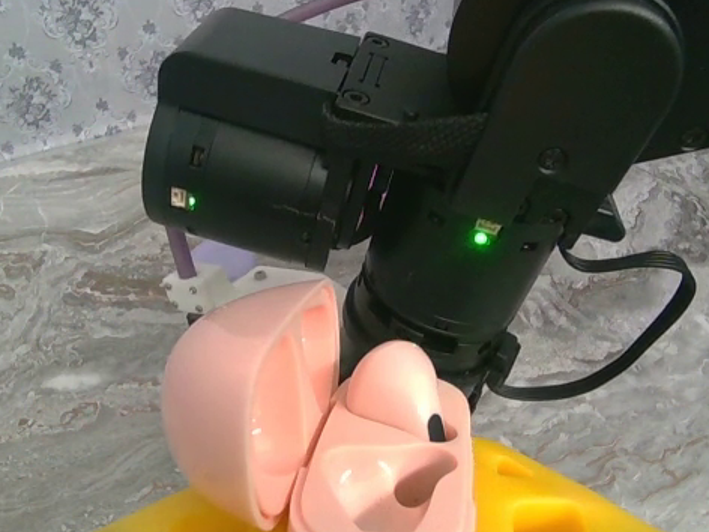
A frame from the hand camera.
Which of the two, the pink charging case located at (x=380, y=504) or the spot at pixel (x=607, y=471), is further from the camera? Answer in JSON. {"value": "spot at pixel (x=607, y=471)"}
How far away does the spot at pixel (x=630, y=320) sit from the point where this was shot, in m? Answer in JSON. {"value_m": 0.427}
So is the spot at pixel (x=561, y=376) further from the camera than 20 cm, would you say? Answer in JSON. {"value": true}
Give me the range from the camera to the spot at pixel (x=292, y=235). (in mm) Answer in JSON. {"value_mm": 176}
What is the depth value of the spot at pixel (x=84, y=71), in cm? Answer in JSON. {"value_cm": 54.4}
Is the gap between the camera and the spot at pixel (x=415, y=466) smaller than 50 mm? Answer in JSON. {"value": false}
